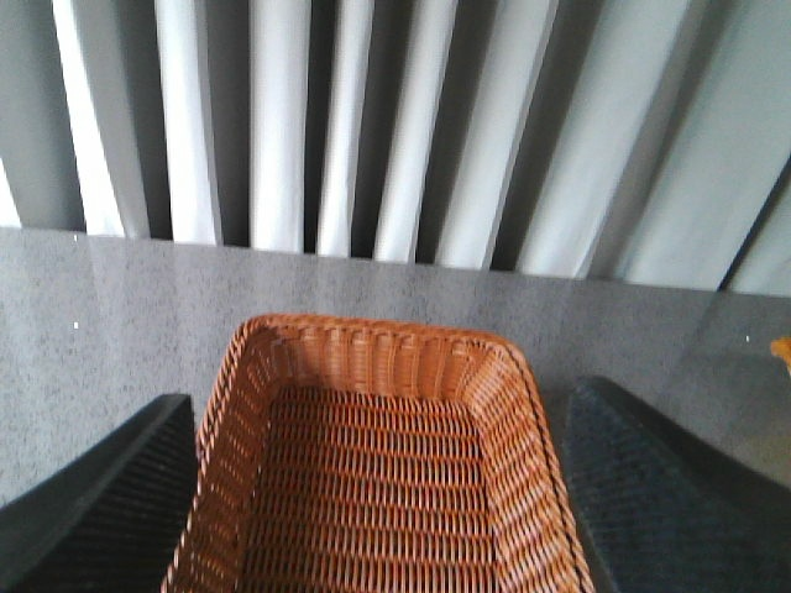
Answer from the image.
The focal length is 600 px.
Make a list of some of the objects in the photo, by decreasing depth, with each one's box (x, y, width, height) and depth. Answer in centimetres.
1. white curtain: [0, 0, 791, 296]; 65.5 cm
2. orange plastic basket: [162, 315, 431, 277]; 47.2 cm

